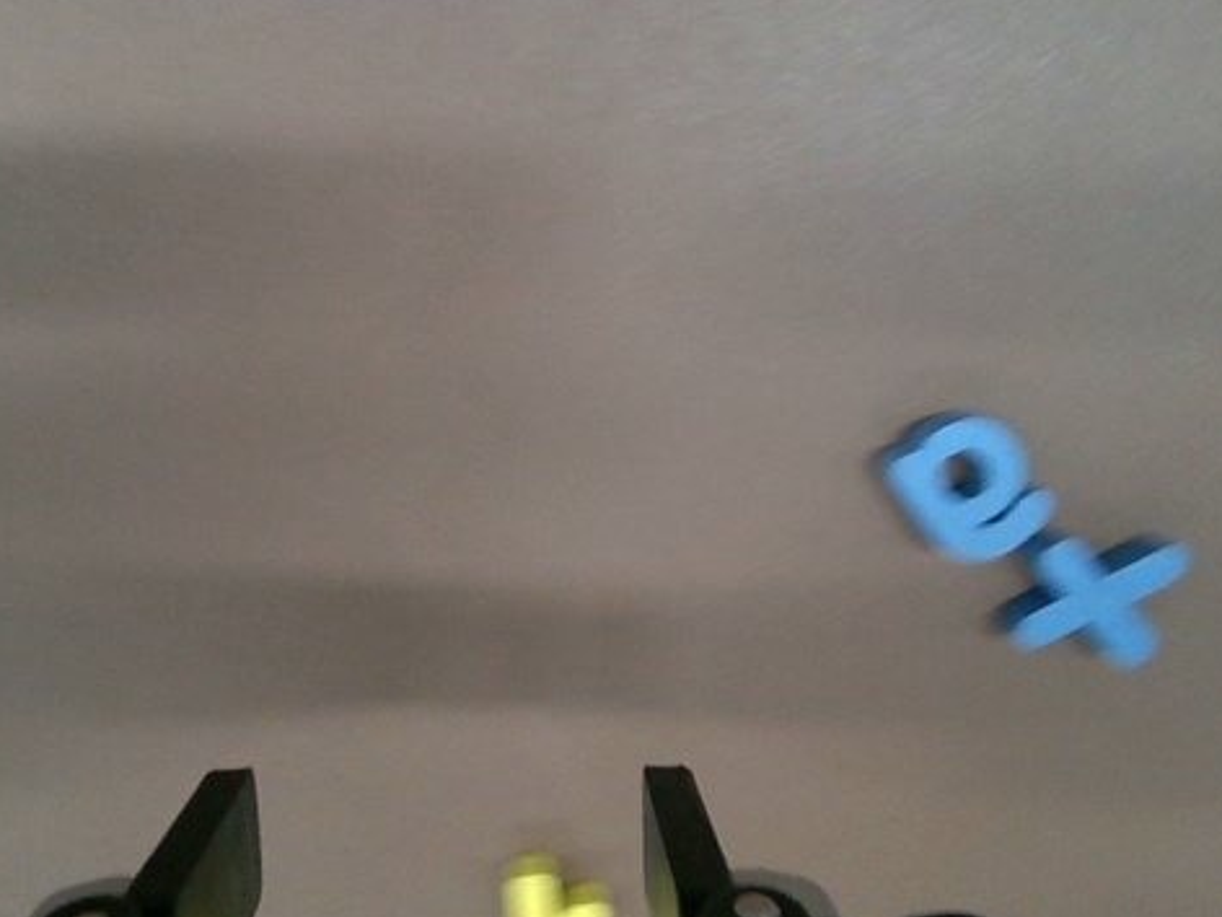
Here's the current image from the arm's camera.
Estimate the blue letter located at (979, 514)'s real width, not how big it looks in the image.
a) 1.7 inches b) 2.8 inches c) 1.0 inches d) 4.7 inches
c
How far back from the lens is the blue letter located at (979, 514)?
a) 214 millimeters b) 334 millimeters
a
